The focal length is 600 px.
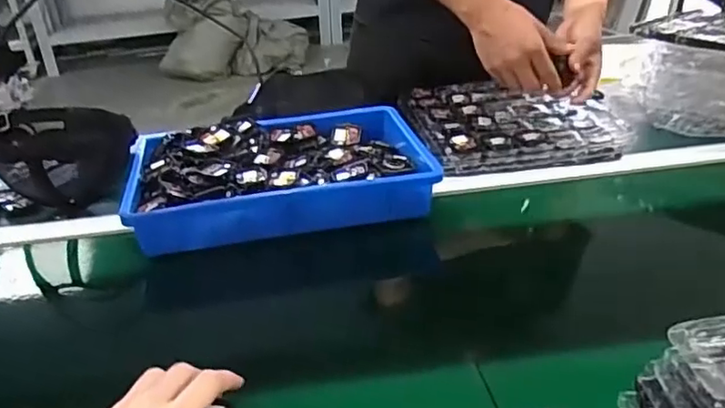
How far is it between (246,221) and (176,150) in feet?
0.57

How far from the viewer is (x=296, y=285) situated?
122.6 centimetres

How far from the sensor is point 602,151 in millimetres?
854

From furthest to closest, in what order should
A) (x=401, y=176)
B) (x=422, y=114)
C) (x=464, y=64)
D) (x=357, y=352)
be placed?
(x=357, y=352) > (x=464, y=64) > (x=422, y=114) > (x=401, y=176)

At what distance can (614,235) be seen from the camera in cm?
140.8

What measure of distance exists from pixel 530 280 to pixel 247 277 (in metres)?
0.68

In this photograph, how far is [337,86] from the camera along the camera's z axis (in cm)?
94.9

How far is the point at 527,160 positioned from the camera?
0.83 meters

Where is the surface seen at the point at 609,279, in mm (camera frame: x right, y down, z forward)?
(567, 174, 1429)

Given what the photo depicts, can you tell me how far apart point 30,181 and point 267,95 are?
36.0 cm

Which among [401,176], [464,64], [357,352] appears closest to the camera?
[401,176]

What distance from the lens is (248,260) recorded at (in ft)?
3.72

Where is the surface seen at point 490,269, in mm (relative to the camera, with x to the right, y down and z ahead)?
(295, 151, 1413)

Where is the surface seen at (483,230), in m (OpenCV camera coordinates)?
(0.204, 0.046, 1.043)

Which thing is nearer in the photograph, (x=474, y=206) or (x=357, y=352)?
(x=474, y=206)

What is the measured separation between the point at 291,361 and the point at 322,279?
186mm

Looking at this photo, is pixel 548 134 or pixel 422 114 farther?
pixel 422 114

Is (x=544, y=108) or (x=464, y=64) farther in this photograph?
(x=464, y=64)

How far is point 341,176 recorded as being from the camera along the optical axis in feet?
2.33

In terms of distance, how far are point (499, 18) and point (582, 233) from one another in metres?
0.73

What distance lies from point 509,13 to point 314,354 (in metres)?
0.79

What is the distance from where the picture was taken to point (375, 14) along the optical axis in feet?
3.42

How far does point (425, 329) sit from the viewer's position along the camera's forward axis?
138.1 cm
